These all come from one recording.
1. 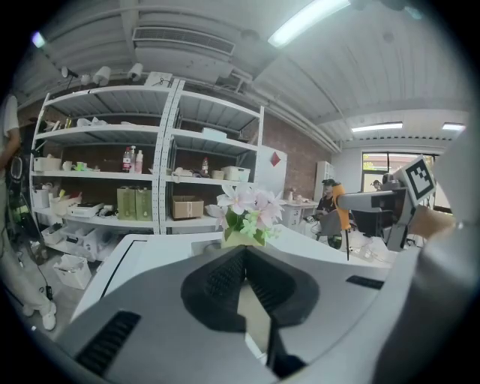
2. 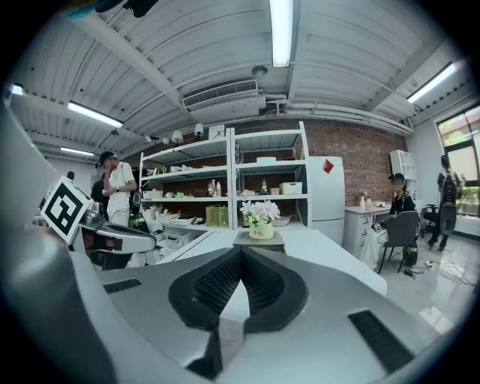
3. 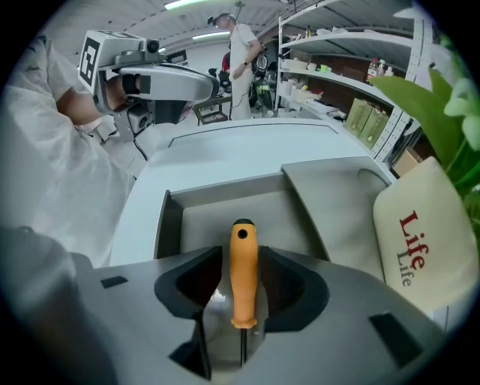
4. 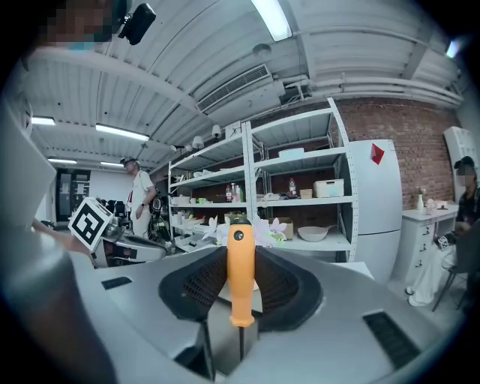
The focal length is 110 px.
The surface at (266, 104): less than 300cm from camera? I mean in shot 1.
yes
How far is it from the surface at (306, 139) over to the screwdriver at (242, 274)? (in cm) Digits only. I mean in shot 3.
30
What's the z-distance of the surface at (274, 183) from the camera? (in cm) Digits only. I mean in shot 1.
152
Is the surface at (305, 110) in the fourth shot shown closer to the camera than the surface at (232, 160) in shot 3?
no
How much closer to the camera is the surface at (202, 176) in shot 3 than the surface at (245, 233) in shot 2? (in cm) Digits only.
45
